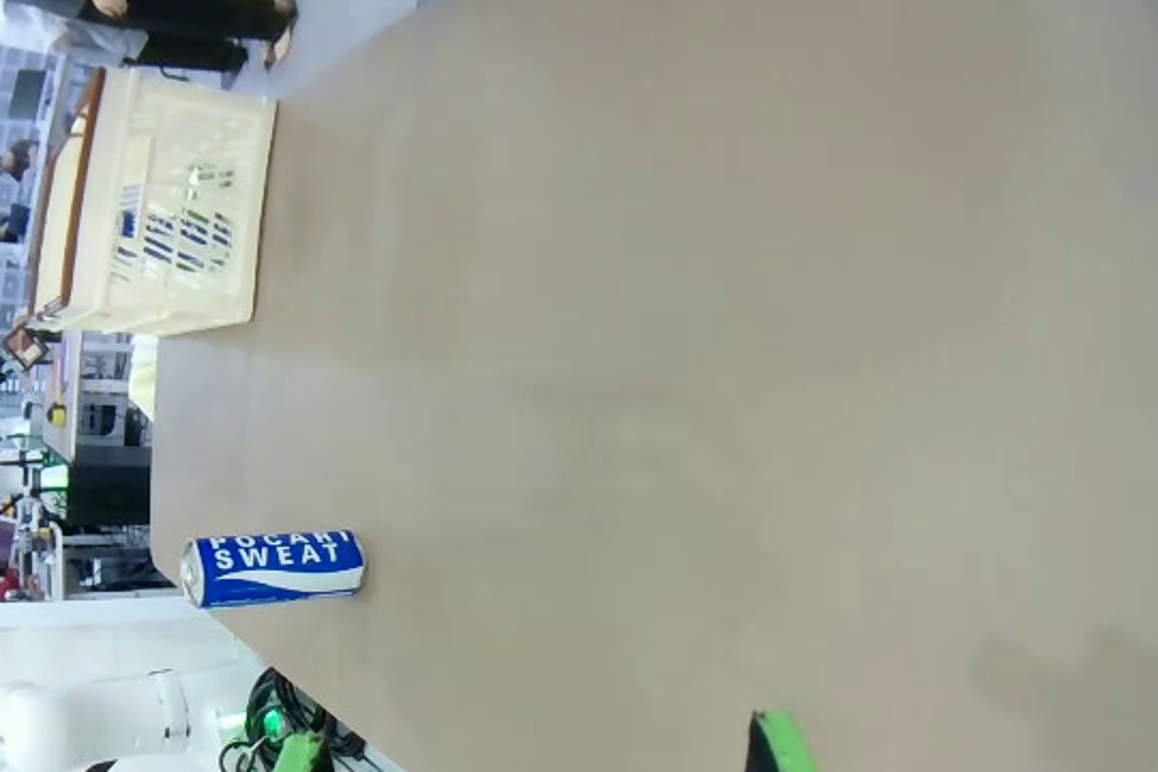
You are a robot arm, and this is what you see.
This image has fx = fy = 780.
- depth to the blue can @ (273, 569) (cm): 50.6
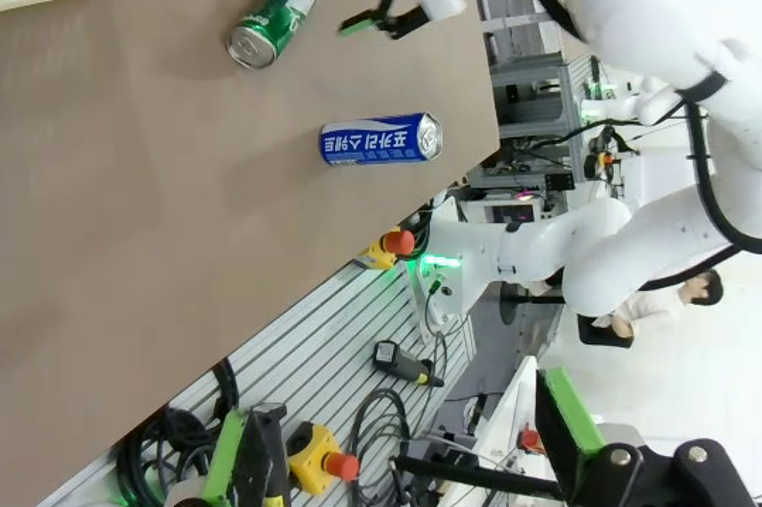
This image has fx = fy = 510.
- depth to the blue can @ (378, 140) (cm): 53.0
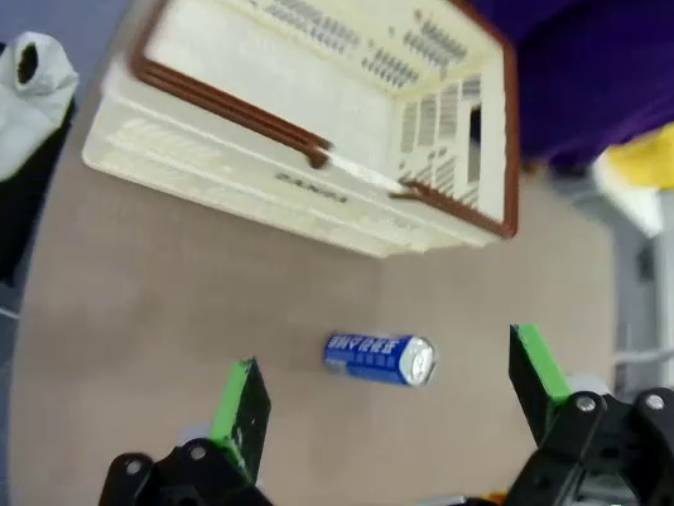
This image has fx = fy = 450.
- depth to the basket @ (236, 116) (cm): 26.4
